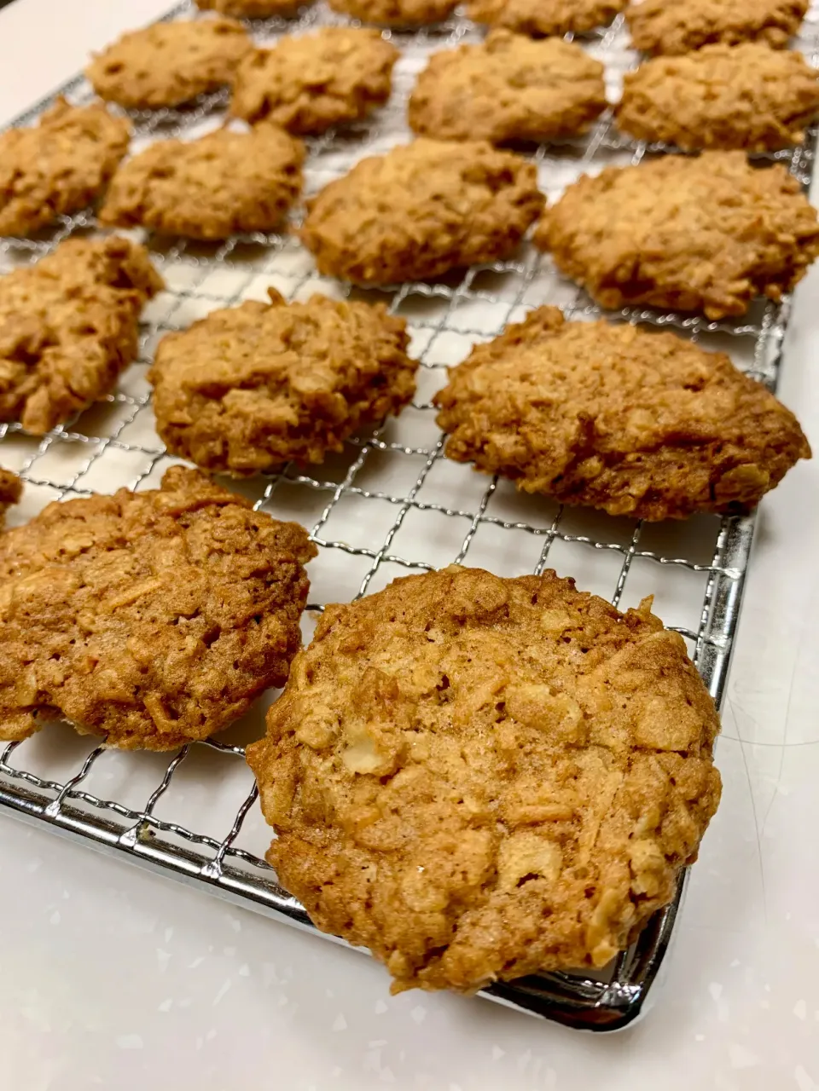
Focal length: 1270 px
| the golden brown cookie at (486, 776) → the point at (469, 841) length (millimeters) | 11 |
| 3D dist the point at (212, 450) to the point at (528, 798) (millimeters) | 108 |
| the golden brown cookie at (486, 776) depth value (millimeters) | 196 |
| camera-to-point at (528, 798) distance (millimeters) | 193 |
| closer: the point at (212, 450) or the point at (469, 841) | point at (469, 841) |
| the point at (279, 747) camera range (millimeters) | 207 |
